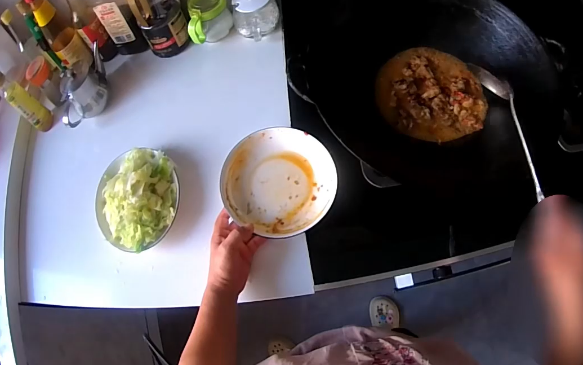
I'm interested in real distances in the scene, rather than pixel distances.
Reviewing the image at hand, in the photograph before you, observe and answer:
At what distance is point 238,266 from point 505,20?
0.61 m

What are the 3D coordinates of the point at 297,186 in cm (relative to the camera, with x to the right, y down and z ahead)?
(0.9, 0.6, 56.3)

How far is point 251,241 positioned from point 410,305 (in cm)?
92.1

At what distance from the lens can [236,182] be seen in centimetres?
55.7

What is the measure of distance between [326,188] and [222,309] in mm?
247

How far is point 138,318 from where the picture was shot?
111.7 cm

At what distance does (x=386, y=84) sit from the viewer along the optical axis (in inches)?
21.27

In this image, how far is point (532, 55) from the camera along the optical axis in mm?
450

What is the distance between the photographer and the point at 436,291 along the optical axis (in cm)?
121.4

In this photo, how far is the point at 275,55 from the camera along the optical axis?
672 mm

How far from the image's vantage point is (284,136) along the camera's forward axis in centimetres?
58.3

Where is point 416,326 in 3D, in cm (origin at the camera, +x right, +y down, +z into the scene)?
(45.7, 57.5, 121.0)

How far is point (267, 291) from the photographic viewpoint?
524mm

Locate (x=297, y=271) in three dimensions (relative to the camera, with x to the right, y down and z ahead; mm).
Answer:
(5, 139, 533)

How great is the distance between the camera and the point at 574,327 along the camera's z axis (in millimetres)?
261
